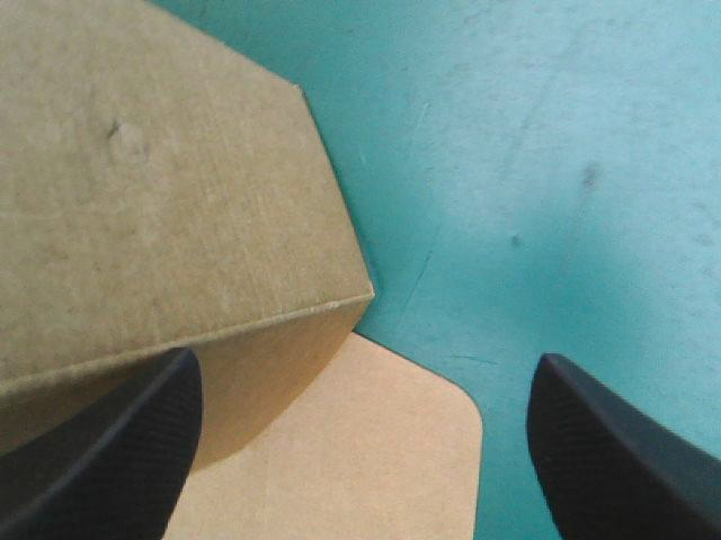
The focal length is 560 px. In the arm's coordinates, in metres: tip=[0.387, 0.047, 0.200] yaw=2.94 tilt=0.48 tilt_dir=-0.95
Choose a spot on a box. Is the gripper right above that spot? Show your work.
Box: at (148, 191)
Spot straight below the gripper: (464, 309)
Offset right in the image ≈ -0.055 m
Offset up in the image ≈ 0.044 m
Image right, in the arm's axes = (cos(yaw), sin(yaw)) = (cos(2.94), sin(2.94)) = (-0.980, 0.200)
Image up, in the arm's axes = (-sin(yaw), cos(yaw)) = (-0.200, -0.980)
Move = offset right × image right + offset up × image up = -0.055 × (-0.980, 0.200) + 0.044 × (-0.200, -0.980) = (0.045, -0.054) m
Goal = tip + move = (0.387, 0.047) + (0.045, -0.054) = (0.432, -0.007) m
Distance to move = √(0.045² + (-0.054)²) = 0.070 m
Lined up (within 0.02 m)? 0.070 ≥ 0.02, so no
